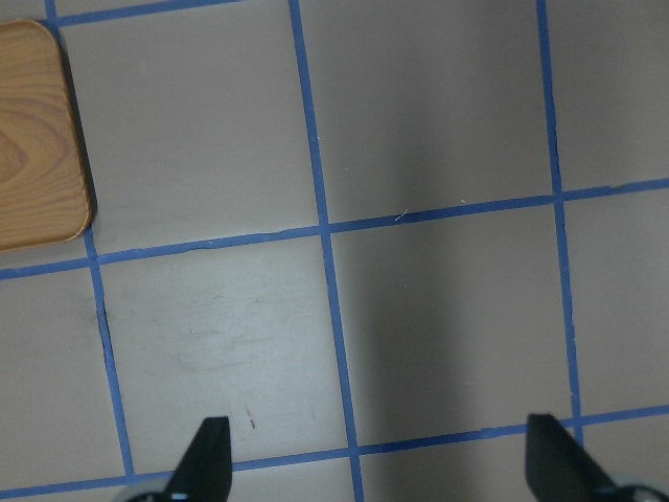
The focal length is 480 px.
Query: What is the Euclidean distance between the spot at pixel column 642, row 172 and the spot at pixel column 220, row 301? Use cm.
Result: 45.2
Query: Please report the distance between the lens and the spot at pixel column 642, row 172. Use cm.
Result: 49.1
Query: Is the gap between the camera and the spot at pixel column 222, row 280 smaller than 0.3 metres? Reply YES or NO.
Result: NO
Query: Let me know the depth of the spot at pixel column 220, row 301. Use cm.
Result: 50.1
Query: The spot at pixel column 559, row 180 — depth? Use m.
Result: 0.491
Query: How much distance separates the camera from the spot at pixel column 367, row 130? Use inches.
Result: 19.2
